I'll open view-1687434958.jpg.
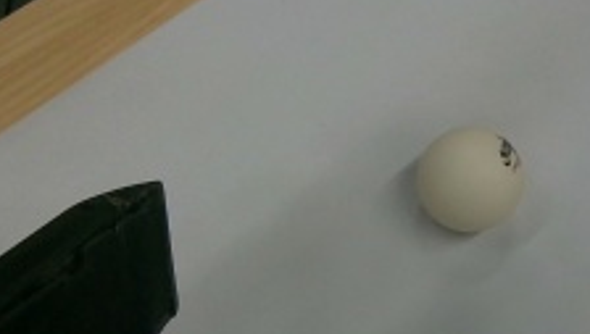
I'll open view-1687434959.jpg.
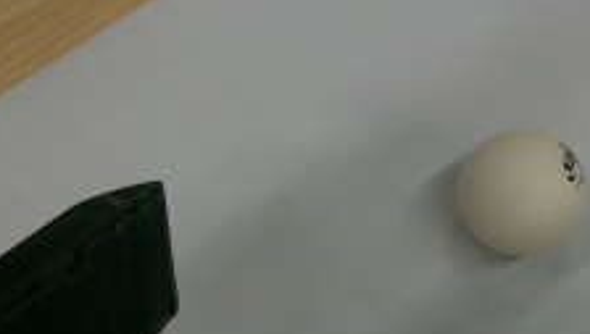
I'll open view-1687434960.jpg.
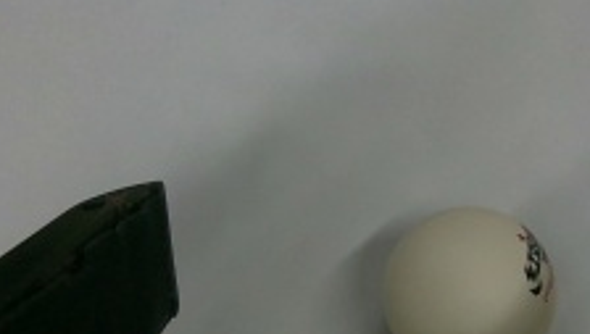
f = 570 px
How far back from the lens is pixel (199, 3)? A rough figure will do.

196 mm

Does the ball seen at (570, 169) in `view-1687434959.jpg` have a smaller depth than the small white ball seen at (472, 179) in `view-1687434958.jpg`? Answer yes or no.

yes

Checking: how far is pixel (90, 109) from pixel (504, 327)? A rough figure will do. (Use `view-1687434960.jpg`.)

139 mm

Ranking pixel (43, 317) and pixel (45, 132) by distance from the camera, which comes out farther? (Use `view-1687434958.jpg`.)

pixel (45, 132)

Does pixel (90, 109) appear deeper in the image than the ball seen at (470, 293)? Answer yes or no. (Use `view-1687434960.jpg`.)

yes

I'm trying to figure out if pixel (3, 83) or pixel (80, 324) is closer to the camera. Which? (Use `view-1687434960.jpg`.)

pixel (80, 324)

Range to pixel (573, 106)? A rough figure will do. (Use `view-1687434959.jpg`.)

202 mm

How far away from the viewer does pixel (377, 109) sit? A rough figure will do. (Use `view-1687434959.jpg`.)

221 mm

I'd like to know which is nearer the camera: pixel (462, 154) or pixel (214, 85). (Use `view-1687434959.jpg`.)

pixel (462, 154)

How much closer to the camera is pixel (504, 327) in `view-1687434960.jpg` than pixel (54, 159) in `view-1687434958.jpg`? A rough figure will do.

176 mm

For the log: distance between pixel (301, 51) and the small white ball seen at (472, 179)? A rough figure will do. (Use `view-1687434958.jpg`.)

123 mm

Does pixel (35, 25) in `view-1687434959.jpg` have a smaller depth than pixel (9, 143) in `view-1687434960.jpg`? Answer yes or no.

no

